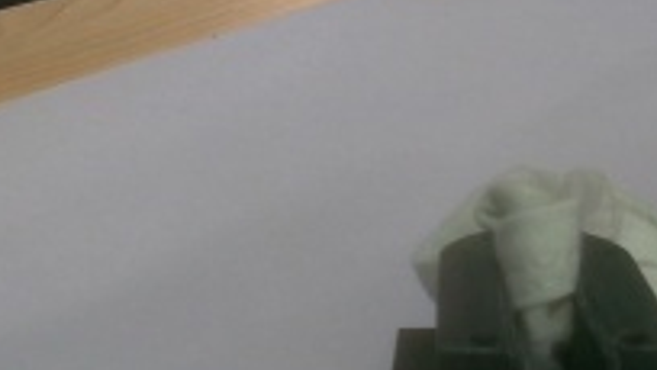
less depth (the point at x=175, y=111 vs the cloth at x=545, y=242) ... The cloth at x=545, y=242.
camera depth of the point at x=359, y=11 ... 45.8 cm.
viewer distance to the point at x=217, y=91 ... 40.4 cm.
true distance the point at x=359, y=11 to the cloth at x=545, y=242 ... 38.0 cm.
